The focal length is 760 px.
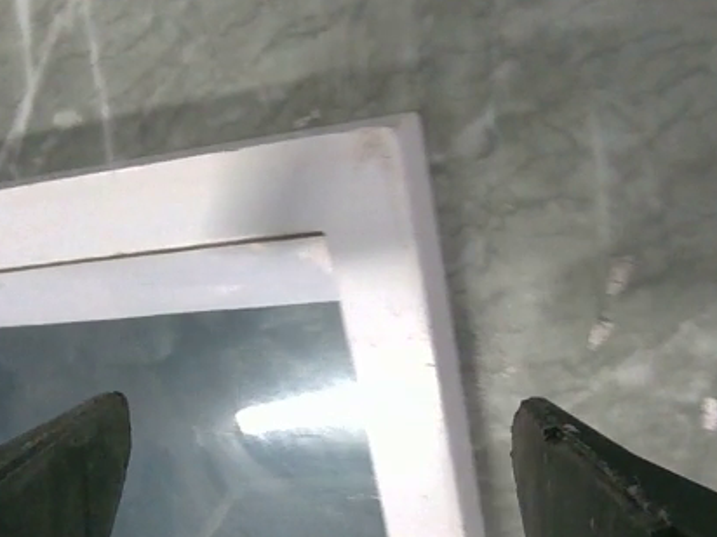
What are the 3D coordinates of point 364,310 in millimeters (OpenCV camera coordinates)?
(1, 10, 171)

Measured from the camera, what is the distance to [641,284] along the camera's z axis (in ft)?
0.56

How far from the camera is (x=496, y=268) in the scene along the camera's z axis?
0.583 feet

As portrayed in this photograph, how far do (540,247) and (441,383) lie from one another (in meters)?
0.04

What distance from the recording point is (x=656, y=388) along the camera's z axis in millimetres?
176

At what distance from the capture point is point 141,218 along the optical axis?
0.18 metres

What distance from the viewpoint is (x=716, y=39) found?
0.494 ft

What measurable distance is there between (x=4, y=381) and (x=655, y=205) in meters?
0.19

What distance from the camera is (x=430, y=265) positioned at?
170 millimetres

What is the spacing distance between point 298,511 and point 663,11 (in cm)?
15.7

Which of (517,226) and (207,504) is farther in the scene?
(207,504)

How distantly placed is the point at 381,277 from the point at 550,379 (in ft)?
0.17

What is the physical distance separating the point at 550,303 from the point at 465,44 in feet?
0.20

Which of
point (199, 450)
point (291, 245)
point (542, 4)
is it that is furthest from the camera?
point (199, 450)

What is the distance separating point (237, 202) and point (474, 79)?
5.9 cm

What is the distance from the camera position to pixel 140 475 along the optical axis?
0.743 ft

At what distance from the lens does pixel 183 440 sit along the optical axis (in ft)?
0.71

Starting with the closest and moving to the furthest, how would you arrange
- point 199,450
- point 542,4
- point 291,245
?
point 542,4, point 291,245, point 199,450

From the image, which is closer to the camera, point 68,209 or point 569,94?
point 569,94

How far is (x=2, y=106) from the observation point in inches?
8.05

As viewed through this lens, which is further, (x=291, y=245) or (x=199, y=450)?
(x=199, y=450)

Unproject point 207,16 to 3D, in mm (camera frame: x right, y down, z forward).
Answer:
(-35, -59, 180)

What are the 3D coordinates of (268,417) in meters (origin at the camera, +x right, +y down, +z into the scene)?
(-0.025, 0.041, 0.204)
